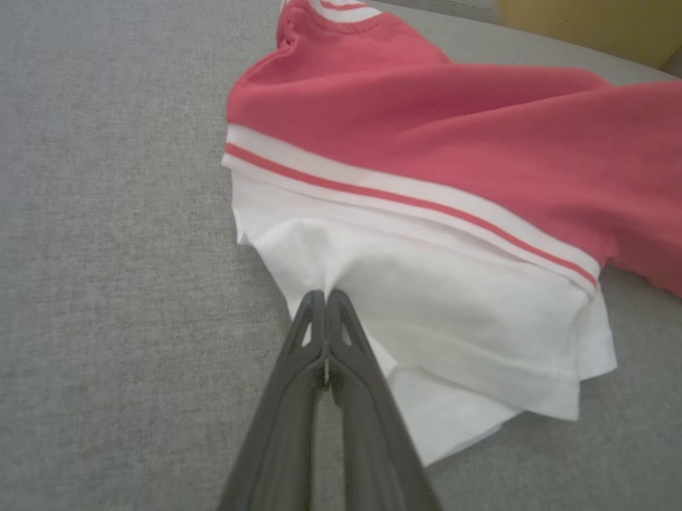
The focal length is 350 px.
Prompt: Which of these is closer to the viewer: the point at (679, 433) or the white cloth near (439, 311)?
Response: Closer: the white cloth near (439, 311)

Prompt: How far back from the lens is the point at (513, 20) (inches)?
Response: The depth is 24.0 in.

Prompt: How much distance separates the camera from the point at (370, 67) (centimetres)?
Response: 16.1 cm or so.

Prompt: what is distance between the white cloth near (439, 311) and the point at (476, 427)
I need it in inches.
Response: Close to 1.7 in.

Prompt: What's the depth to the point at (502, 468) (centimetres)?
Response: About 12.4 cm.

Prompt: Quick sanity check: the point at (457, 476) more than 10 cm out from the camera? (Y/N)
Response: Y.

